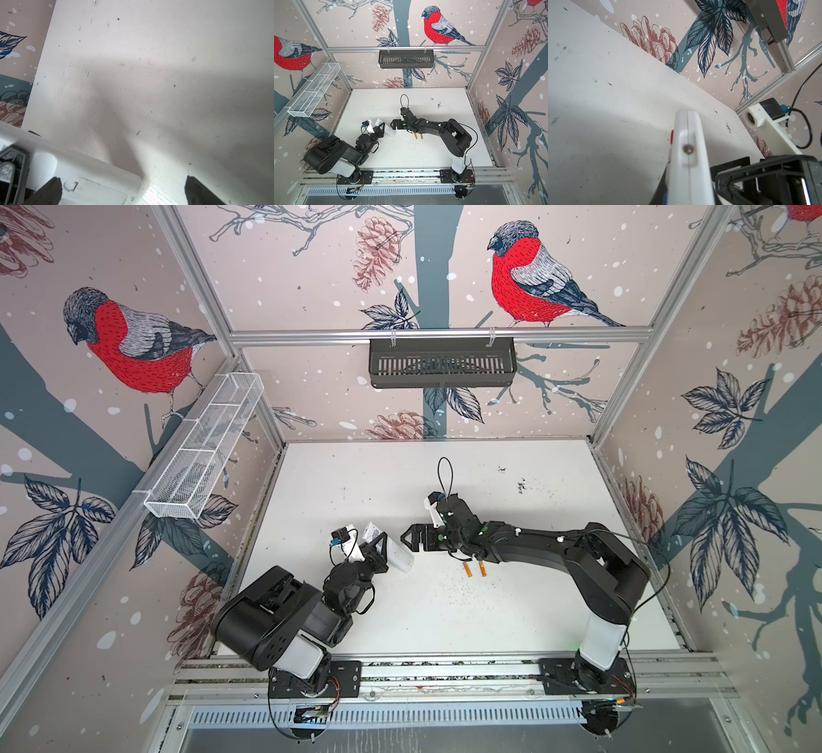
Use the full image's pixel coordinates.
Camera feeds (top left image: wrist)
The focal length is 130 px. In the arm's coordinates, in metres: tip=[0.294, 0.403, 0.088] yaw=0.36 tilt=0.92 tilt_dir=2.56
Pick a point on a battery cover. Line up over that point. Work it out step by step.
Battery cover: at (97, 192)
Spot straight below the gripper: (159, 167)
Gap right in the picture ~ -0.044 m
Gap up in the picture ~ -0.018 m
Picture right, in the arm's axes = (cos(yaw), sin(yaw)) = (cos(0.36), sin(0.36)) = (0.936, 0.352)
Picture up, in the arm's axes = (-sin(yaw), cos(yaw)) = (-0.352, 0.936)
Move = gap right * picture right + gap up * picture up = -0.044 * (0.936, 0.352) + (-0.018) * (-0.352, 0.936) = (-0.035, -0.032) m
New position = tip + move = (0.294, 0.403) + (-0.035, -0.032) = (0.259, 0.371) m
Distance to move = sqrt((-0.035)**2 + (-0.032)**2) = 0.047 m
Already lined up (within 0.02 m)? 0.047 >= 0.02, so no
